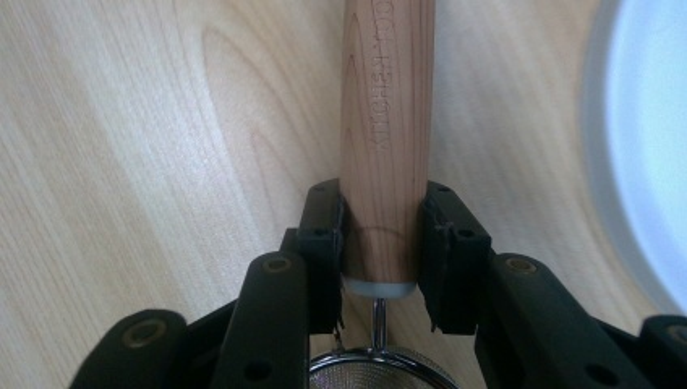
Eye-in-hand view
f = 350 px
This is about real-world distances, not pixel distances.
1. distance from the point at 650,213 to the point at 592,145? Use a full sentence.
The direct distance between the point at 650,213 and the point at 592,145 works out to 0.029 m.
2. What is the depth separation between the point at 410,17 and the point at 67,305, the farther of the two? Use a full sentence.
Subtracting the depth of the point at 410,17 from that of the point at 67,305 gives 0.039 m.
3. Depth estimate for the point at 498,229, please. Use a full sentence.
The distance between the camera and the point at 498,229 comes out to 0.126 m.
4. how far away is the point at 67,305 from the point at 240,94
Use a full sentence.
The segment joining the point at 240,94 and the point at 67,305 has a length of 0.094 m.
